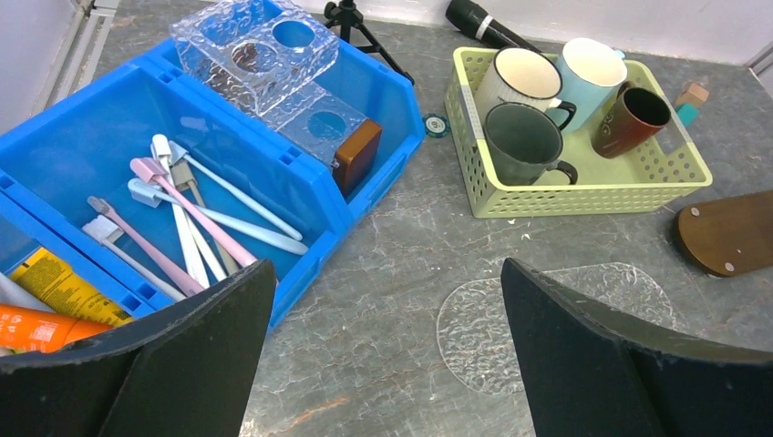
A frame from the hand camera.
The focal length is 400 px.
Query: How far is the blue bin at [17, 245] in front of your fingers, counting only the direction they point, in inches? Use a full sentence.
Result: The gripper's remaining advance to be level with the blue bin at [17, 245] is 4.7 in.
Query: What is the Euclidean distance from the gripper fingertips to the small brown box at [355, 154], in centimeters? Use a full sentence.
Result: Measured at the fingertips, my distance to the small brown box at [355, 154] is 25.4 cm.
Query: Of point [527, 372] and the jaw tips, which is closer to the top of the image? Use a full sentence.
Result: The jaw tips are nearer the top of the image than point [527, 372].
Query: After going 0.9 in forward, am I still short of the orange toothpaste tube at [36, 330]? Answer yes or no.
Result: yes
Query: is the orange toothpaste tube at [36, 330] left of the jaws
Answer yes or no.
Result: yes
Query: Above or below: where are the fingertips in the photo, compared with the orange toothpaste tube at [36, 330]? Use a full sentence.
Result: In the photo, the fingertips are above the orange toothpaste tube at [36, 330].
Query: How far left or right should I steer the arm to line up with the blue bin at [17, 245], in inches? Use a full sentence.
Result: The off-center distance of the blue bin at [17, 245] from the gripper centerline is 12.7 in left.
